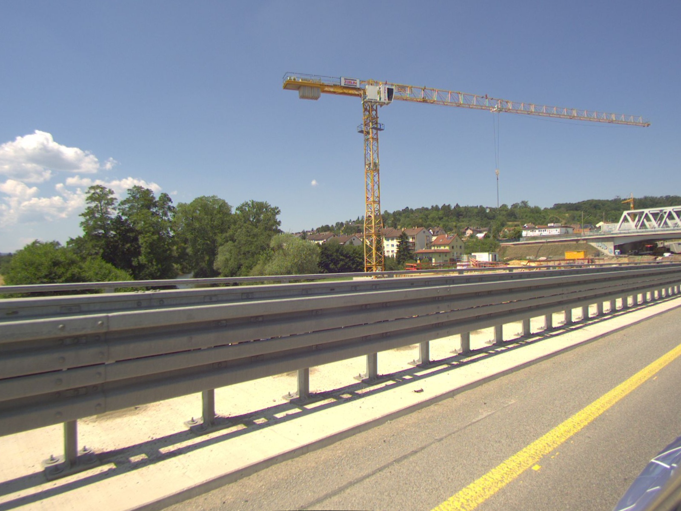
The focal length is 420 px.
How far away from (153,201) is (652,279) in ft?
220

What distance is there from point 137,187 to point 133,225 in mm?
6225

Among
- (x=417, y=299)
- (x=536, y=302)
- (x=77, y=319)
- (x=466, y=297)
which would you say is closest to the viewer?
(x=417, y=299)

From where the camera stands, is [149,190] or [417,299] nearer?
[417,299]

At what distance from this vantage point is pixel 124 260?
63.0m

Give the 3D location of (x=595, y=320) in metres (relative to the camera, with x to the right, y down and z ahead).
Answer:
(5.41, 1.32, 9.20)

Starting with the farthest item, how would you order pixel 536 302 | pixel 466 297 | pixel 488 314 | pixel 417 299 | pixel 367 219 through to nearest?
1. pixel 367 219
2. pixel 536 302
3. pixel 488 314
4. pixel 466 297
5. pixel 417 299

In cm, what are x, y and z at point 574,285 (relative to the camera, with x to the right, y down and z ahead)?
(445, 55, 821)

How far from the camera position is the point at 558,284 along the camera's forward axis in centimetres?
794

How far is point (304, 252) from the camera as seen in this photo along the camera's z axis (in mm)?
77819

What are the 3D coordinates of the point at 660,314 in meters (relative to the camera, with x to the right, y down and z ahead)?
(7.73, 1.38, 10.55)

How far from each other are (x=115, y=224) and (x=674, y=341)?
2699 inches

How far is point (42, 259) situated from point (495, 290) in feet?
120

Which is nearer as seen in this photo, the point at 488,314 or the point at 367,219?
the point at 488,314

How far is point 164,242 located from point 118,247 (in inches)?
257

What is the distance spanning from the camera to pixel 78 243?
6329 cm

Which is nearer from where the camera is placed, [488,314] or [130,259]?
[488,314]

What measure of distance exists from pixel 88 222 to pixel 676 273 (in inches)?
2700

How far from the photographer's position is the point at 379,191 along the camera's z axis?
205ft

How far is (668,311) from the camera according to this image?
1126cm

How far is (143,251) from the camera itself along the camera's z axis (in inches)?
2502

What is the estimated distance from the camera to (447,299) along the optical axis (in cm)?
542

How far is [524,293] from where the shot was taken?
22.3 feet
